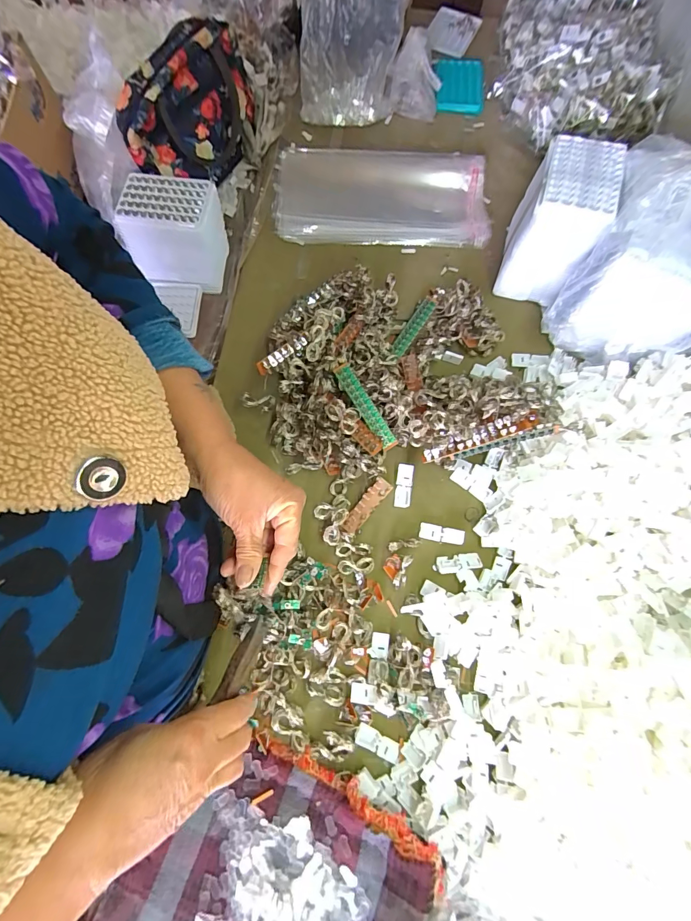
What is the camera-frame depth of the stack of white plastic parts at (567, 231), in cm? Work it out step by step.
Opposite edges: (602, 141), (519, 301)
True size across the line of sight ≈ 24.9 cm
Size in pixels = √((602 − 519)² + (301 − 141)²) = 180 px
Focal length ≈ 390 px
Depth = focal length × true size / size in pixels = 390 × 24.9 / 180 = 54.0 cm
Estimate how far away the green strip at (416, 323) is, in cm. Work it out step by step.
Opposite edges: (433, 297), (394, 355)
True size across the line of sight ≈ 10.3 cm
Size in pixels = √((433 − 394)² + (355 − 297)²) = 70 px
Depth = focal length × true size / size in pixels = 390 × 10.3 / 70 = 57.4 cm
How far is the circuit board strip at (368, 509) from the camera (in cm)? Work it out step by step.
Opposite edges: (386, 481), (344, 532)
True size across the line of sight ≈ 8.5 cm
Size in pixels = √((386 − 344)² + (532 − 481)²) = 66 px
Depth = focal length × true size / size in pixels = 390 × 8.5 / 66 = 50.2 cm
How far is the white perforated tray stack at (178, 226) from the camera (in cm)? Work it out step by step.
Opposite edges: (171, 177), (171, 283)
True size across the line of sight ≈ 16.4 cm
Size in pixels = 283 − 177 = 106 px
Depth = focal length × true size / size in pixels = 390 × 16.4 / 106 = 60.3 cm
